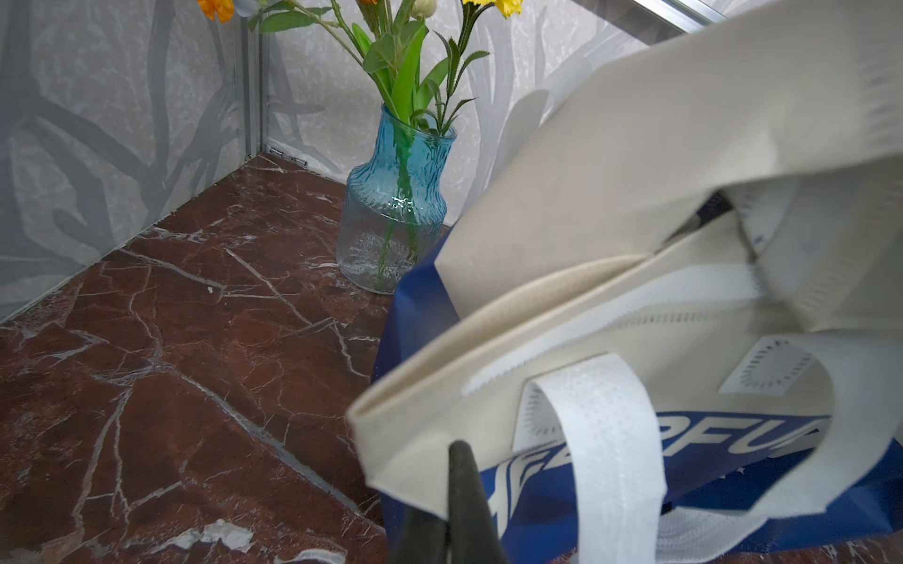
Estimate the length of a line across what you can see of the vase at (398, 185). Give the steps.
True size: about 18.8 cm
Opposite edges: (374, 292), (412, 127)
Apparent size = sqrt((412 - 374)^2 + (292 - 127)^2) = 169 px
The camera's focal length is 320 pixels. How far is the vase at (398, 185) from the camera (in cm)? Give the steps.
Distance from the camera = focal length * true size / apparent size = 320 * 18.8 / 169 = 35.6 cm
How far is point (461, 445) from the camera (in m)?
0.09
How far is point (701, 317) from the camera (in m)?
0.09
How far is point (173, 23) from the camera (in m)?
0.36
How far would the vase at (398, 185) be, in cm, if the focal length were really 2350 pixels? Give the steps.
Distance from the camera = focal length * true size / apparent size = 2350 * 18.8 / 169 = 261.4 cm
